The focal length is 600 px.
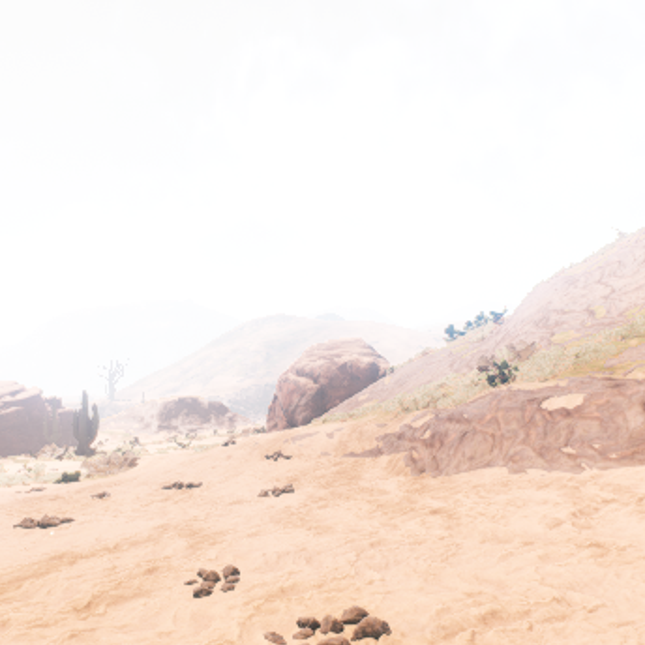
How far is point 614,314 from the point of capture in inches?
480

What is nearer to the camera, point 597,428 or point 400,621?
point 400,621

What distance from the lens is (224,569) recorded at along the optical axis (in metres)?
4.77

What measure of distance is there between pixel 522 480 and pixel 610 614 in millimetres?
4264

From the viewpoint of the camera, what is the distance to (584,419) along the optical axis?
8.41m

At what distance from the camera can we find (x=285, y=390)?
89.6ft

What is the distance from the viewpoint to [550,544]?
5.22m

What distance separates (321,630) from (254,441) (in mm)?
9881

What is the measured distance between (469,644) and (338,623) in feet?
2.29

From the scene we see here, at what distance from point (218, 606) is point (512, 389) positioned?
6.85 meters

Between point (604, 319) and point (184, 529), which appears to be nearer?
point (184, 529)

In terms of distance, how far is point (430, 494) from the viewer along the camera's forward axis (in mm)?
7716

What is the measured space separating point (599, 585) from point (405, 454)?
5.89 m

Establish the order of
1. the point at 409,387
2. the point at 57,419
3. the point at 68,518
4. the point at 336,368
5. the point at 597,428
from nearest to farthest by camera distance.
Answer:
1. the point at 68,518
2. the point at 597,428
3. the point at 409,387
4. the point at 336,368
5. the point at 57,419

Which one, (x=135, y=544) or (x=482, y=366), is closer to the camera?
(x=135, y=544)

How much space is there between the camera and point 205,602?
4.09m

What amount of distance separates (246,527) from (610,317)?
8666 mm

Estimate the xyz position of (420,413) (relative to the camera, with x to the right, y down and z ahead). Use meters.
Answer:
(1.65, 1.63, 10.93)

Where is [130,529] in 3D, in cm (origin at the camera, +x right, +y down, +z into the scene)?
(-231, 247, 687)

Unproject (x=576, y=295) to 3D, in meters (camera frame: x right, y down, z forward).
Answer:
(5.35, -0.56, 13.79)

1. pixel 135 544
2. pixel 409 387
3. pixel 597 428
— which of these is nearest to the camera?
pixel 135 544

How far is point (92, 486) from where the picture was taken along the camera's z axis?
11.7 m

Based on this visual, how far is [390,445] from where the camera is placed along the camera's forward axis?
10.5 meters
